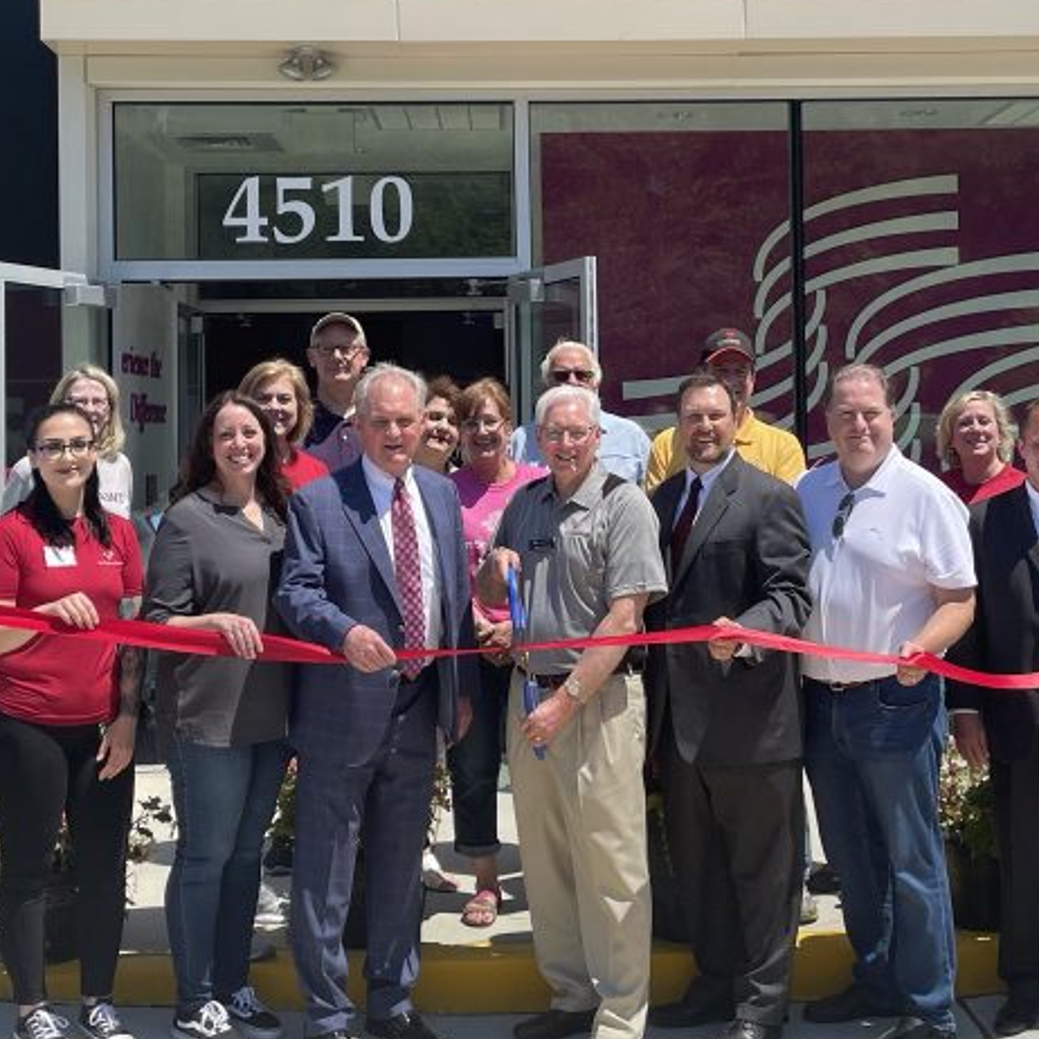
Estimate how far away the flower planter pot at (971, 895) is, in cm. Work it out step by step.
Endpoints: (972, 848), (978, 934)
Real size ≈ 29.7 cm
Apparent size = √((978 - 972)² + (934 - 848)²) = 86 px
Focal length ≈ 1650 px
Depth = focal length × real size / apparent size = 1650 × 29.7 / 86 = 569.8 cm
